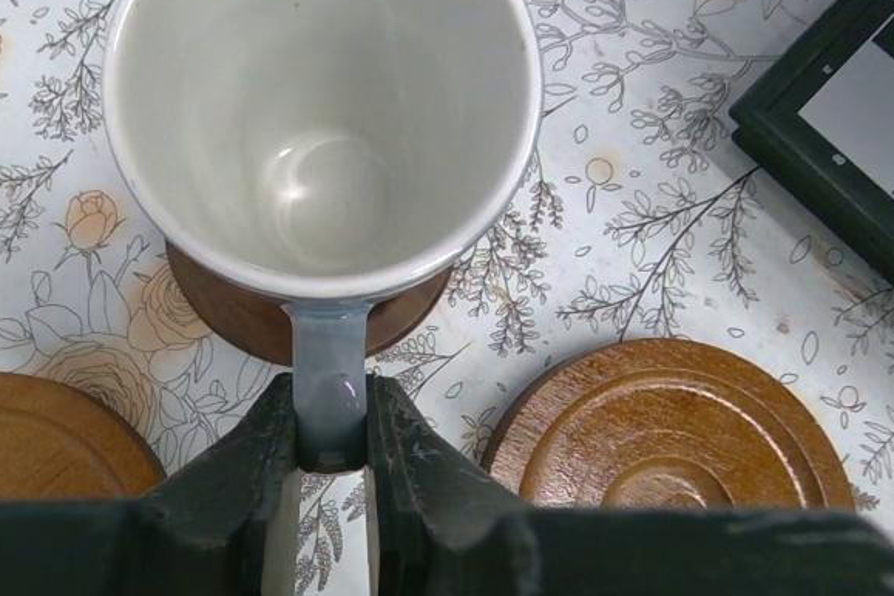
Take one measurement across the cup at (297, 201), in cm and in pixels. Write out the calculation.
Real size ≈ 5.5 cm
Edge pixels: (138, 201), (507, 201)
Size in pixels = 507 - 138 = 369 px
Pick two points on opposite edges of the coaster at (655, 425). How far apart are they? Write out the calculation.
Real size ≈ 9.3 cm
Edge pixels: (501, 422), (817, 425)
Size in pixels = √((817 - 501)² + (425 - 422)²) = 316 px
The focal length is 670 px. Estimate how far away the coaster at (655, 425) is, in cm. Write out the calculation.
Distance = focal length · real size / size in pixels = 670 · 9.3 / 316 = 19.7 cm
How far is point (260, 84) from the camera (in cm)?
13.6
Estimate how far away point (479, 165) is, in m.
0.11
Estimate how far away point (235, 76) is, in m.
0.13
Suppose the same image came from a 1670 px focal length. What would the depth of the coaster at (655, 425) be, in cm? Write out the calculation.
Distance = focal length · real size / size in pixels = 1670 · 9.3 / 316 = 49.1 cm
